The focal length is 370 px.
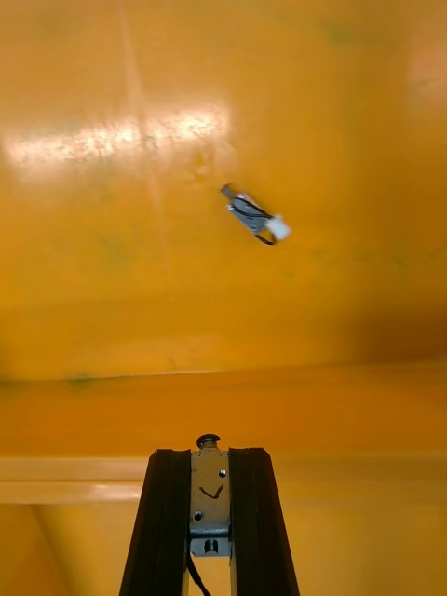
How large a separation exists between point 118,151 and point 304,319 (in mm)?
136

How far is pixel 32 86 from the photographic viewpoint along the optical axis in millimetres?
184

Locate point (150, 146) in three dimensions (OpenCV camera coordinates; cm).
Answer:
(-3.3, -7.3, 18.8)

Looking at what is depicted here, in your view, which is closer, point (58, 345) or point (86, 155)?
point (86, 155)

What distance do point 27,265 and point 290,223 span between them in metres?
0.16

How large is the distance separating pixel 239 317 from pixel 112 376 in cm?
9.5

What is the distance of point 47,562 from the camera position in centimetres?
29.9

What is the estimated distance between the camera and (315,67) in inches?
6.55

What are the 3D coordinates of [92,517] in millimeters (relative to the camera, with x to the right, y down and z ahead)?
(-96, 180, 285)

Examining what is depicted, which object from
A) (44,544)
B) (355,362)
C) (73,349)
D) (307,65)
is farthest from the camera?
(44,544)

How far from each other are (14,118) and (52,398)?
16.4 cm

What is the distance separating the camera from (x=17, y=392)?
0.800 feet

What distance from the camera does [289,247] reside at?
0.20 metres

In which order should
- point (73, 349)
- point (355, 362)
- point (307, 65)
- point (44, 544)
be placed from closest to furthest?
point (307, 65)
point (355, 362)
point (73, 349)
point (44, 544)

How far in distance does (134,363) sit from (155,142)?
13.2cm

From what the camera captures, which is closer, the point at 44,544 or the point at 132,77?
the point at 132,77

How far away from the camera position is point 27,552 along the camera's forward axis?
280 mm

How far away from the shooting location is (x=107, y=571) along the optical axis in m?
0.31

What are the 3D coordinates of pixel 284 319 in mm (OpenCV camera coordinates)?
(40, 18, 210)

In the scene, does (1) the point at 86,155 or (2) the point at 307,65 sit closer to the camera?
(2) the point at 307,65

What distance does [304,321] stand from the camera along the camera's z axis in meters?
0.21

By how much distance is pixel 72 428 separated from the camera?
0.20m

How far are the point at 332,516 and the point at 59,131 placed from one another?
299 millimetres
